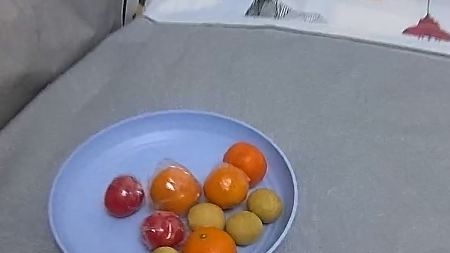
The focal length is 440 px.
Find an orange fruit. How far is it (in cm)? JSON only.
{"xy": [208, 249], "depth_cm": 29.7}
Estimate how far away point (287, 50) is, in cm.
55.1
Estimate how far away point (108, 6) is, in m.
0.530
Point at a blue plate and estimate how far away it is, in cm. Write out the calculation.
Location: (105, 246)
Opposite edges: (49, 203), (296, 203)
Span in the image = 296 - 49 = 247 px
True span ~ 19.6 cm
Depth = focal length * true span / span in the image = 440 * 19.6 / 247 = 34.9 cm
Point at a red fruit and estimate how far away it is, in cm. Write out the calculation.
Location: (125, 192)
Opposite edges: (114, 216), (134, 176)
Span in the image = sqrt((134 - 114)**2 + (216 - 176)**2) = 45 px
True span ~ 3.5 cm
Depth = focal length * true span / span in the image = 440 * 3.5 / 45 = 34.2 cm
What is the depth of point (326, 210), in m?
0.359
